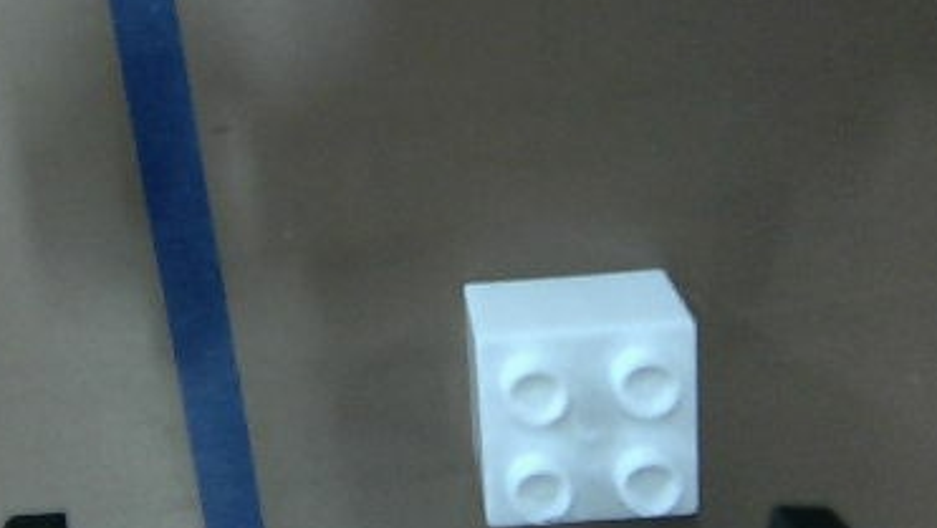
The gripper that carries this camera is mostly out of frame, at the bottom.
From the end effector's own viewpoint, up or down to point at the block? up
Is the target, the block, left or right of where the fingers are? right
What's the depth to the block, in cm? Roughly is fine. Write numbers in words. seventeen centimetres
